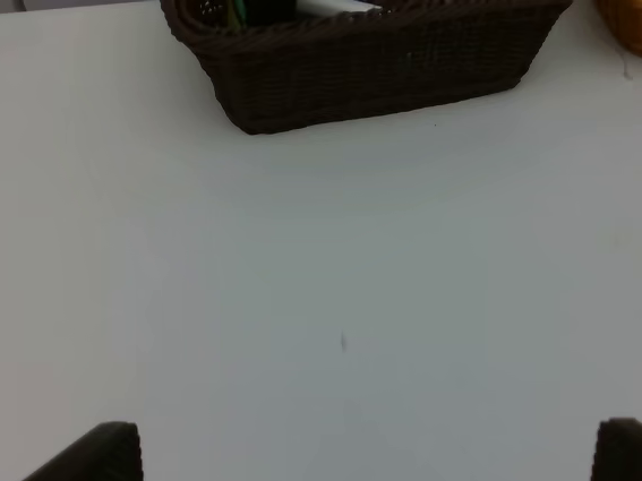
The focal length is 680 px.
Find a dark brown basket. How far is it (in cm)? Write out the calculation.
Pixel: (407, 56)
Edge pixels: (202, 66), (528, 66)
Span in pixels = 528 − 202 = 326 px
Physical span ≈ 24.7 cm
Distance from the camera = focal length × physical span / span in pixels = 680 × 24.7 / 326 = 51.5 cm
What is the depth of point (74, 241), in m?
0.47
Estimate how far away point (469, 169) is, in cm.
51.2
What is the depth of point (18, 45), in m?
0.59
